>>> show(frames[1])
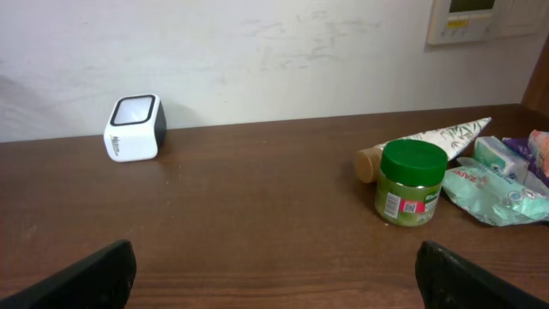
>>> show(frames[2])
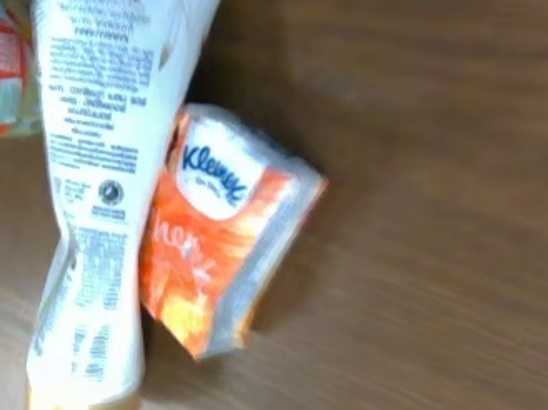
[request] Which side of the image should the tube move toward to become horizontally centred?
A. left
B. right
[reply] B
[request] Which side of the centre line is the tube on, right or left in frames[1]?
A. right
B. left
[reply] A
